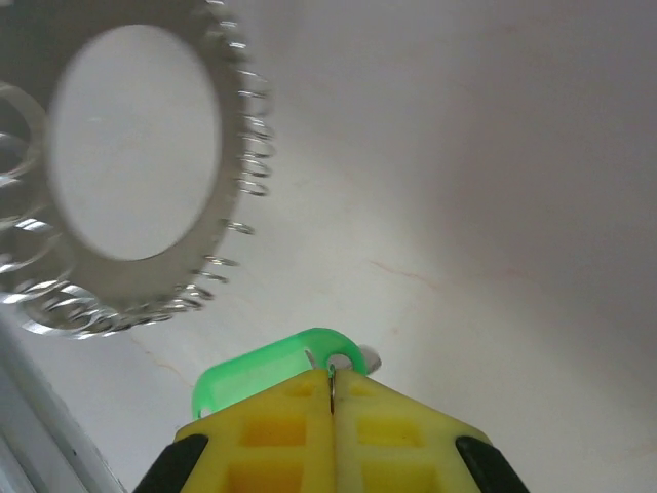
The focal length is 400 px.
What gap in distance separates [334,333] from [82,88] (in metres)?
0.37

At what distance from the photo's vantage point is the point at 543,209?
9.34 inches

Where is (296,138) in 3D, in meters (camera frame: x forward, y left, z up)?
(0.288, 0.022, 0.077)

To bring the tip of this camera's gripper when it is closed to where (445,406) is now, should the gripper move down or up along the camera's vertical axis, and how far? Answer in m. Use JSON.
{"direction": "down", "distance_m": 0.056}

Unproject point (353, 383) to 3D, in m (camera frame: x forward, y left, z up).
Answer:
(0.083, -0.006, -0.028)

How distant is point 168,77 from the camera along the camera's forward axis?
329mm

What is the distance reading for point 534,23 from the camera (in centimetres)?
26.5

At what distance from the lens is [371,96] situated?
282 millimetres

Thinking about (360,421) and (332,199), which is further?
(332,199)

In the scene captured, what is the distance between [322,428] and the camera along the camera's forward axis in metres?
0.07

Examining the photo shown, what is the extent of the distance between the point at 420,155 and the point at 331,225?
0.243 ft

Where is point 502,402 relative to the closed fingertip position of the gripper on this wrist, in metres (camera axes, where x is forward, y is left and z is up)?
(0.125, -0.095, -0.052)

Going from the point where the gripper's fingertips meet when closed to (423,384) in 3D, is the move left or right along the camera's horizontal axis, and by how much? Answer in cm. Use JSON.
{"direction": "right", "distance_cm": 5.4}

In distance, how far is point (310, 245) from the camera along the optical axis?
0.874 feet

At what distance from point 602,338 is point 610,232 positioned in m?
0.06

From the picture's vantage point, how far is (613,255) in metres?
0.22

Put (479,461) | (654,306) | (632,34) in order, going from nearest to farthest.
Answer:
(479,461), (654,306), (632,34)

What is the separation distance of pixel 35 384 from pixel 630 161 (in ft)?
1.39

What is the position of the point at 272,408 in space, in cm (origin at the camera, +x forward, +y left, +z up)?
(7.3, 1.0, -2.9)

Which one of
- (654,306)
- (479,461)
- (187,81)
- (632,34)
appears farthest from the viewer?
(187,81)

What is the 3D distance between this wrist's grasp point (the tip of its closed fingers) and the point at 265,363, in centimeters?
1.8

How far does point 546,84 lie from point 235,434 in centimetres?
27.8

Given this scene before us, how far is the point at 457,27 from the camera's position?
0.28 metres

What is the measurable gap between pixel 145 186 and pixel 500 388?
0.921 feet

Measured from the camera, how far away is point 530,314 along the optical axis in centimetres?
22.6
